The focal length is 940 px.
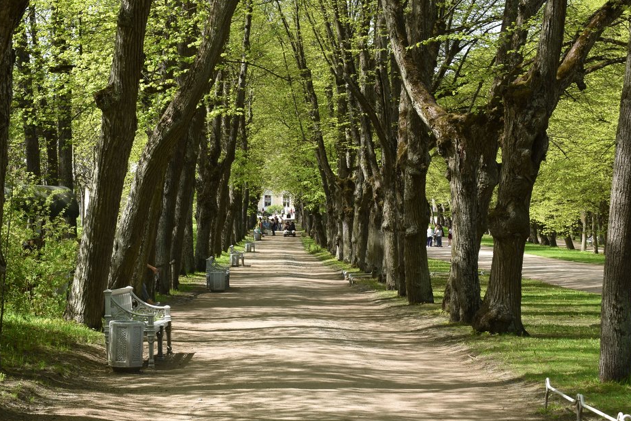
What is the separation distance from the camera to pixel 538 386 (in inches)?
405

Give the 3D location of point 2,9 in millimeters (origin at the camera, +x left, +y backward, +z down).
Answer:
(2740, -8115, -1755)

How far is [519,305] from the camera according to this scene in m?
14.9

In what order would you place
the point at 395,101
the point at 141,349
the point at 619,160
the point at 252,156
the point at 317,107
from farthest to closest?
the point at 252,156 → the point at 317,107 → the point at 395,101 → the point at 141,349 → the point at 619,160

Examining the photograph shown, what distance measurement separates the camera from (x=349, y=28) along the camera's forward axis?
91.3ft

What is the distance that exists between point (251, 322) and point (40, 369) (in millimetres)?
7396

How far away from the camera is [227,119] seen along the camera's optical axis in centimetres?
3620

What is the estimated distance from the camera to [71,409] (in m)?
8.93

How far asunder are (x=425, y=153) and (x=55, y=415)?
12484 millimetres

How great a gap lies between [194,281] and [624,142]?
19.8m

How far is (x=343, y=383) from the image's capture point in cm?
1042

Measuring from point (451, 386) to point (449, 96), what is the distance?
1535 cm

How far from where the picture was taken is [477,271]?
55.2 feet

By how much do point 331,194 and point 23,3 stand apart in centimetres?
3706

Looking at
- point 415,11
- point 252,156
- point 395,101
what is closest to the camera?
point 415,11

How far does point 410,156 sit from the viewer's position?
19.5 m

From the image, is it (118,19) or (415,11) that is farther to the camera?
(415,11)

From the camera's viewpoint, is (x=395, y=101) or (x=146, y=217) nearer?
(x=146, y=217)

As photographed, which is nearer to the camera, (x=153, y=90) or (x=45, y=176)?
(x=153, y=90)

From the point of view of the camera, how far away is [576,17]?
18449 mm

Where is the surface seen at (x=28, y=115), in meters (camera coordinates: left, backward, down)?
(7.02, -22.72, -2.31)

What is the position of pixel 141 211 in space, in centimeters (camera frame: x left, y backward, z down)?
(284, -1526, 2)

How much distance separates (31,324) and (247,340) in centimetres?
339
